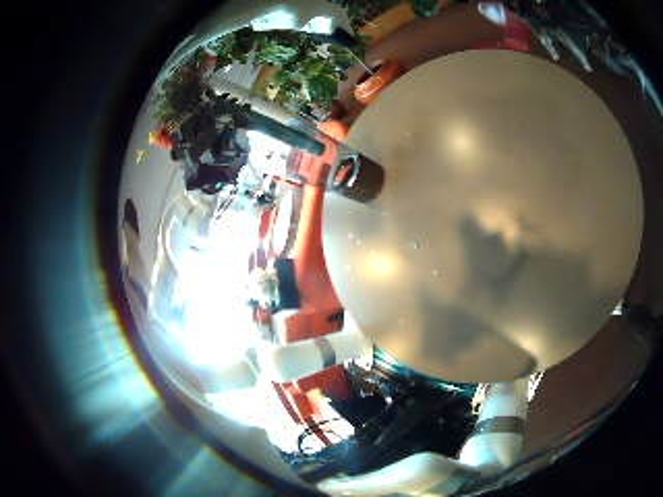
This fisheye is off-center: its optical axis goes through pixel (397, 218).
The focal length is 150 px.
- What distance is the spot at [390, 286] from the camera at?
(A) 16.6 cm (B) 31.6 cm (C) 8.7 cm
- B
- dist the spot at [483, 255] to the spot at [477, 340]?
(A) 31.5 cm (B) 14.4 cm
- B
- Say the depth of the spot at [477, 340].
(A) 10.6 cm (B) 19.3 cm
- B
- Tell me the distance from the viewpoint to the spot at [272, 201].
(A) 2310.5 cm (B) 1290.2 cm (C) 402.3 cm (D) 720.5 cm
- C
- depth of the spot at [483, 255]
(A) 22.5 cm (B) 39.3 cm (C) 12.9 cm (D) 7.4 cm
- A
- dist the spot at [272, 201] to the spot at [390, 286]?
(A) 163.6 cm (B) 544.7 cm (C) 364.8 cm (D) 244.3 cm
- B
